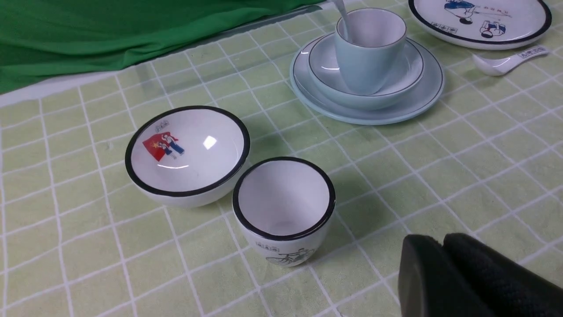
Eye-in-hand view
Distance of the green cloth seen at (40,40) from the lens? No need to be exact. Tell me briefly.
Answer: About 49cm.
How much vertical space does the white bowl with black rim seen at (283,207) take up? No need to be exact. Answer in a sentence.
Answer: It stands 8cm high.
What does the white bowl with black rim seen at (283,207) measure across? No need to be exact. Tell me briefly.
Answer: Around 8cm, I'd say.
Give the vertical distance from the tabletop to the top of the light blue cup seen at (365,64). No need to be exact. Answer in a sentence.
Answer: It reaches 8cm.
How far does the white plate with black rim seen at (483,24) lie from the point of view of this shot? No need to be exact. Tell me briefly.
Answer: Roughly 55cm.
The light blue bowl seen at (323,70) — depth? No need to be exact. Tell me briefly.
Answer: Looks like 45cm.
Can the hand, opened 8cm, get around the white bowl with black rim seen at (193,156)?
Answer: no
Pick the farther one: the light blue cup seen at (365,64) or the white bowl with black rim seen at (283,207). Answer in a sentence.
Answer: It's the light blue cup.
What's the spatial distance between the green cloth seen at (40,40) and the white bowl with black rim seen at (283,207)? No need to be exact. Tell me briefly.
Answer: About 39cm apart.
